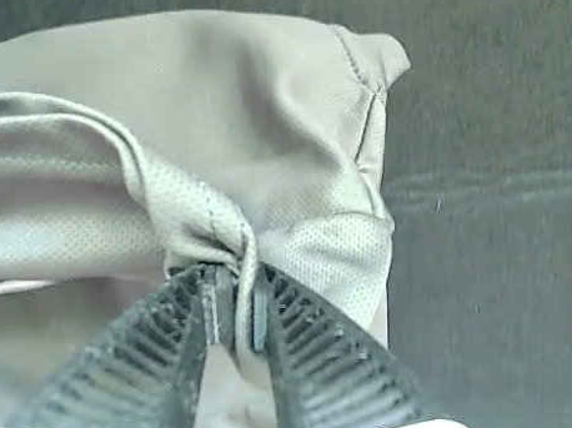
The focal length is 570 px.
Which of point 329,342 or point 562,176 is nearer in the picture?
point 329,342

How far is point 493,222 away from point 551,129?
0.156ft

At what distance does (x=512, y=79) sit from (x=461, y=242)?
0.245ft

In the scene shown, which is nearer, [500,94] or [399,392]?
[399,392]

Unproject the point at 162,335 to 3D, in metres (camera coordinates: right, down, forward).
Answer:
(-0.022, 0.022, 0.104)

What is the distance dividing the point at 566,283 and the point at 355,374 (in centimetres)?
20.5

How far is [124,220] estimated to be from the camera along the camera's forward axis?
0.471ft

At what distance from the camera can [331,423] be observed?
0.09m

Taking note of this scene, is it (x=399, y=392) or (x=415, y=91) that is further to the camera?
(x=415, y=91)

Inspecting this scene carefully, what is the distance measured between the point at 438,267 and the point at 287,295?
0.16 m

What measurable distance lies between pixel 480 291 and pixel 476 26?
11.7cm

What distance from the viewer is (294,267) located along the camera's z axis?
0.471 ft

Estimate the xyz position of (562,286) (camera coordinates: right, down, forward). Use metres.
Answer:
(0.124, 0.032, 0.266)

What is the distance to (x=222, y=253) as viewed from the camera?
0.435ft

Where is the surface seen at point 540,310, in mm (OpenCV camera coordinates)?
(115, 43, 266)

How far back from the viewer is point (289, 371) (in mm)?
96

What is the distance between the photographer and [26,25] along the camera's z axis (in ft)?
0.75

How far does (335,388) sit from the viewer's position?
0.304ft

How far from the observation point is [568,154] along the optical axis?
25.6 centimetres

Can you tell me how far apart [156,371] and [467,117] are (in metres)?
0.20

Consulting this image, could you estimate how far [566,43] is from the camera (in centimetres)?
24.9
